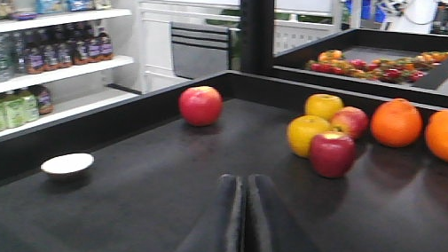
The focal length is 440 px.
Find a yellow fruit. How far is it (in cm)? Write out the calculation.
Position in the image: (305, 126)
Edge pixels: (291, 148), (318, 116)
Apparent span = sqrt((318 - 291)^2 + (148 - 116)^2) = 42 px
Actual span: about 8.1 cm
Depth = focal length * actual span / apparent span = 440 * 8.1 / 42 = 84.9 cm
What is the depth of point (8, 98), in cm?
240.7
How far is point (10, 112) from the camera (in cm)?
239.3
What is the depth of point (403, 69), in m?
1.370
